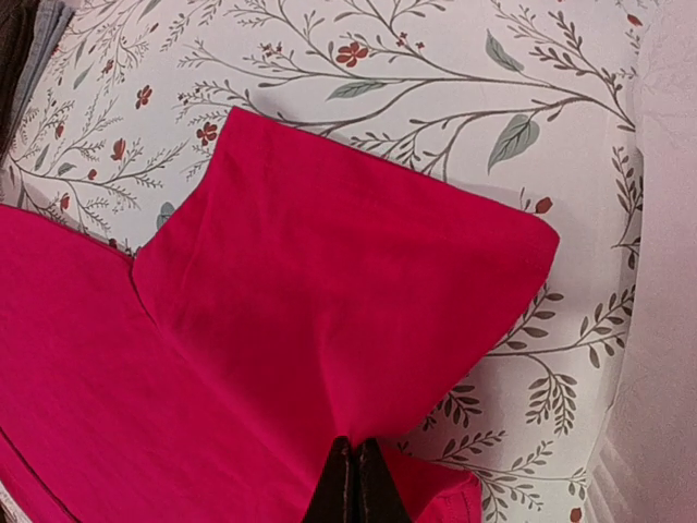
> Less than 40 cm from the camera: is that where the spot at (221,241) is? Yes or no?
yes
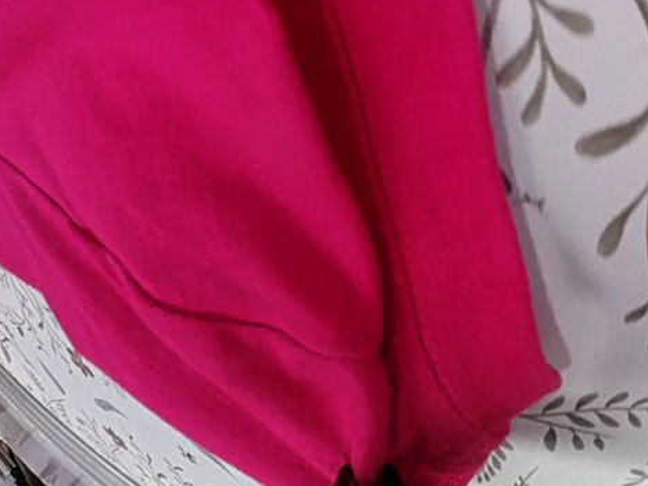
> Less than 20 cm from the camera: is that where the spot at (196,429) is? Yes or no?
yes
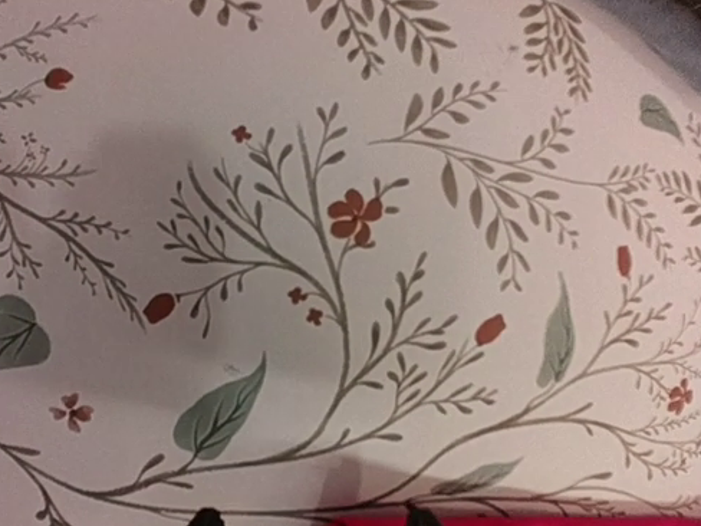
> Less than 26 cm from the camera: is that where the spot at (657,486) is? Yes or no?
yes
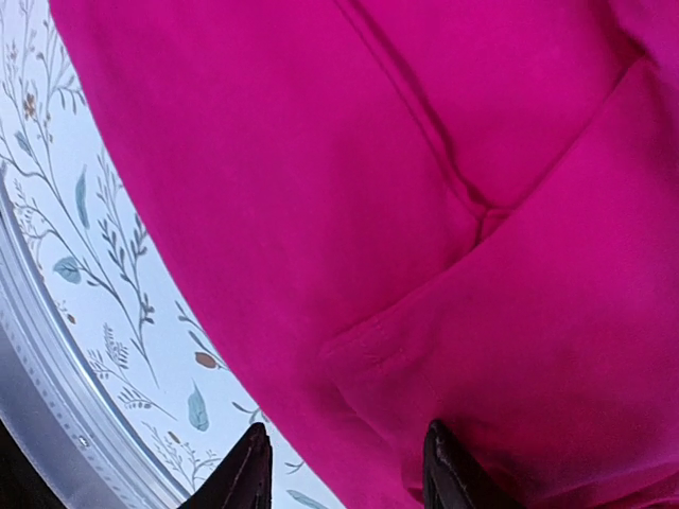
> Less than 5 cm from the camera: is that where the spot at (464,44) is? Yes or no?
no
